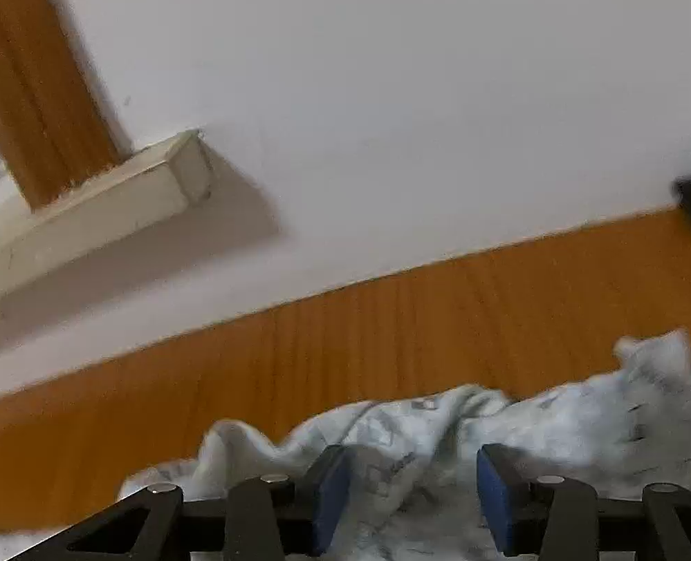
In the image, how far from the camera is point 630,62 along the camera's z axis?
0.696ft

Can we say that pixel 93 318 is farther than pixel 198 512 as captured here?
Yes

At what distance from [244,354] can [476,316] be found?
11.4 centimetres

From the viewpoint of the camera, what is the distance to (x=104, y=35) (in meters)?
0.215

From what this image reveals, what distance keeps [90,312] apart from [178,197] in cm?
12.2

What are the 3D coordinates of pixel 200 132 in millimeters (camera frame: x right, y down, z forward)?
(-72, -74, 245)

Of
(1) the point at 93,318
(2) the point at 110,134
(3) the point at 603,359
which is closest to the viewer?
(3) the point at 603,359

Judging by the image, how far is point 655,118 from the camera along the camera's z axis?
22.6 centimetres

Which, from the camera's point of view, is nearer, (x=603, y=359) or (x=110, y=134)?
(x=603, y=359)

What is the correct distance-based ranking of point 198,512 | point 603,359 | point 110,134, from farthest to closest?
point 110,134 → point 603,359 → point 198,512

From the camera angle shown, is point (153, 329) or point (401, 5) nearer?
point (401, 5)

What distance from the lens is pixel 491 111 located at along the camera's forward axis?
0.770 feet

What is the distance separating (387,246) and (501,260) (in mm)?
63

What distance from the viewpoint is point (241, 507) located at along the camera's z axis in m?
0.081

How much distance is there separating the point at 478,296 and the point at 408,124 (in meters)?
0.089

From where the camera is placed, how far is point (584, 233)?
236 millimetres

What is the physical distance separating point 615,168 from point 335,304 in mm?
163

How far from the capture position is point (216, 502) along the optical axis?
8.7cm

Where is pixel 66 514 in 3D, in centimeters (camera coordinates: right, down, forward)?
(-13.5, 10.4, 20.2)

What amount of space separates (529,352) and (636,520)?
121 millimetres

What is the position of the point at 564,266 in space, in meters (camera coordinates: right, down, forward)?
(0.099, -0.008, 0.223)

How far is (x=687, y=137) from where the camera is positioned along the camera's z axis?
228mm

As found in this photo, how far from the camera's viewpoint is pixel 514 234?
25.7 centimetres
